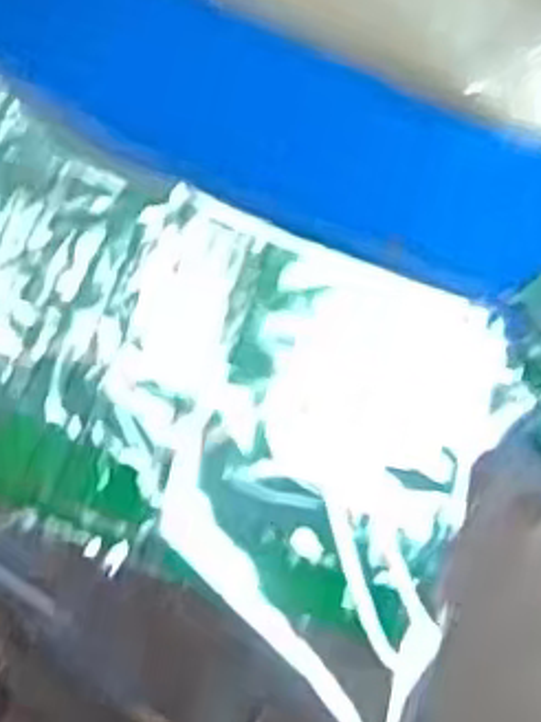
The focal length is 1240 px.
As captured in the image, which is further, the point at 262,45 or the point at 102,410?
the point at 262,45

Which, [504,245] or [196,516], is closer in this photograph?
[196,516]

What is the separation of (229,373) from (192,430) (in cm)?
2.7

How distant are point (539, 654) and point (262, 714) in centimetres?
11.4

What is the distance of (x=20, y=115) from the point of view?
50.1 cm

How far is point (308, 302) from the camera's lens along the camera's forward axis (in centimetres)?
49.5

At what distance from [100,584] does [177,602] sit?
1.18 inches

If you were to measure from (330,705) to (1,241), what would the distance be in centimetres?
21.7

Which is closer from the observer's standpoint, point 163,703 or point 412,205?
point 163,703

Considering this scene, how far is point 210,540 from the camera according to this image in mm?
471

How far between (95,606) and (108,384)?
0.09 metres

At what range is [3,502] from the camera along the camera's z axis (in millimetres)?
465

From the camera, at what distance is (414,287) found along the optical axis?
0.51 meters

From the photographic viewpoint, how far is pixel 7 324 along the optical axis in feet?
1.55

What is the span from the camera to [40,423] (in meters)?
0.47

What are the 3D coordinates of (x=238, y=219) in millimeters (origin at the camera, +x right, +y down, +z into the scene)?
(-13, -56, 496)

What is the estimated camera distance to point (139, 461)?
470 millimetres

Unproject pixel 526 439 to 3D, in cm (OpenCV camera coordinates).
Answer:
(10.1, 3.1, 50.6)

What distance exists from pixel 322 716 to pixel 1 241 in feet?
0.72

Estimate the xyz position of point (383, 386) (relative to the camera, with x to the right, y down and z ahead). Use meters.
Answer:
(0.044, 0.010, 0.498)

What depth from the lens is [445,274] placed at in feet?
1.75
